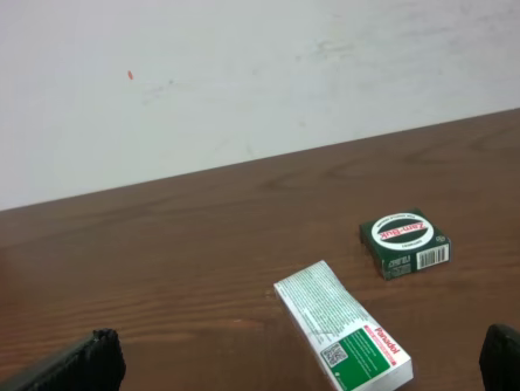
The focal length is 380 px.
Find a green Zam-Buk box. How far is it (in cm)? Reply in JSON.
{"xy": [408, 245], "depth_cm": 33.5}
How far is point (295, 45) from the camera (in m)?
0.530
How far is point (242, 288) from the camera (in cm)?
36.6
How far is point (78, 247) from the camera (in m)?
0.494
